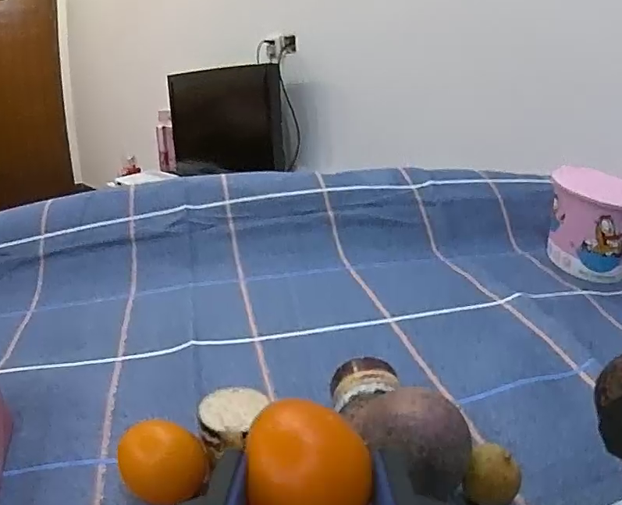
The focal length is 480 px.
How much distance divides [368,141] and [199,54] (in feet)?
3.695

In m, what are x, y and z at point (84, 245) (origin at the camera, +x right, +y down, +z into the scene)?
(-0.201, -0.013, 0.394)

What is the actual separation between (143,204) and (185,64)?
2111mm

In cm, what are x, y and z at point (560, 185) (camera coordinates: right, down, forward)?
(22.0, -6.8, 38.4)

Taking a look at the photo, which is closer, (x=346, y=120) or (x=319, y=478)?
(x=319, y=478)

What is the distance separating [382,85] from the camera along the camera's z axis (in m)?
1.421

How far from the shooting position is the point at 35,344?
292 mm

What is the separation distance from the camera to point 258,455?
4.12 inches

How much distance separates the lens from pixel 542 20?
38.31 inches

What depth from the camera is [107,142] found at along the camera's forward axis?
336.9cm

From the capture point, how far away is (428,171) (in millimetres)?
482

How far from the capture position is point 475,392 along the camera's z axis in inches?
9.34

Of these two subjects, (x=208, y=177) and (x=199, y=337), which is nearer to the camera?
(x=199, y=337)

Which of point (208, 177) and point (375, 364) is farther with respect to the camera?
point (208, 177)

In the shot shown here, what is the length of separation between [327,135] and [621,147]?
3.278 ft

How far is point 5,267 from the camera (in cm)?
37.9

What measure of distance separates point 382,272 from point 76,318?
243 mm

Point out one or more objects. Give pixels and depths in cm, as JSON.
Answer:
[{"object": "purple round fruit", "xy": [414, 437], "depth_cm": 15.3}, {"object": "pink cartoon mug", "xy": [598, 234], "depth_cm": 36.5}, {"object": "cut dark fruit", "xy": [231, 414], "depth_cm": 18.8}, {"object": "small yellow-brown fruit", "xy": [492, 478], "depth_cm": 16.1}]
